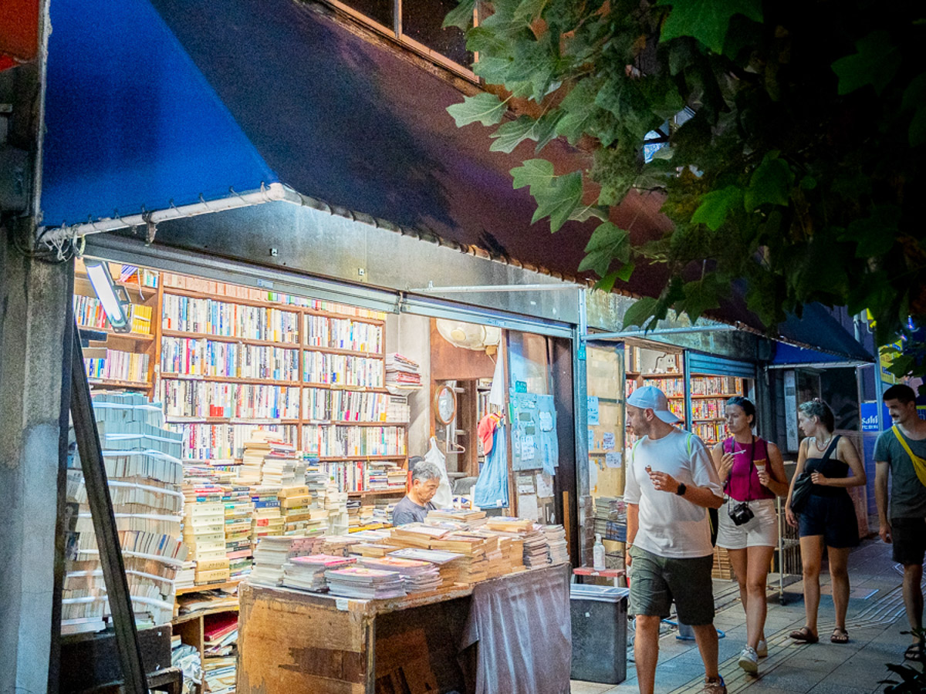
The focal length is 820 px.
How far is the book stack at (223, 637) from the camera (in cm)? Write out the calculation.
Edges: (220, 612), (220, 656)
True span: about 32.4 cm
Span in pixels = 656 - 612 = 44 px
Distance = focal length * true span / span in pixels = 820 * 32.4 / 44 = 603.8 cm
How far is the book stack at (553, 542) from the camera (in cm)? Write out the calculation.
Edges: (551, 524), (560, 564)
True span: about 28.6 cm
Span in pixels = sqrt((560 - 551)^2 + (564 - 524)^2) = 41 px
Distance = focal length * true span / span in pixels = 820 * 28.6 / 41 = 572.0 cm
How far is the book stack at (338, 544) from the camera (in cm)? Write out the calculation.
Edges: (321, 542), (361, 542)
True span: about 24.5 cm
Span in pixels = 361 - 321 = 40 px
Distance = focal length * true span / span in pixels = 820 * 24.5 / 40 = 502.2 cm
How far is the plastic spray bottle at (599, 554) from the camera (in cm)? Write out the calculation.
Edges: (598, 532), (599, 571)
True span: about 36.9 cm
Span in pixels = sqrt((599 - 598)^2 + (571 - 532)^2) = 39 px
Distance = focal length * true span / span in pixels = 820 * 36.9 / 39 = 775.8 cm
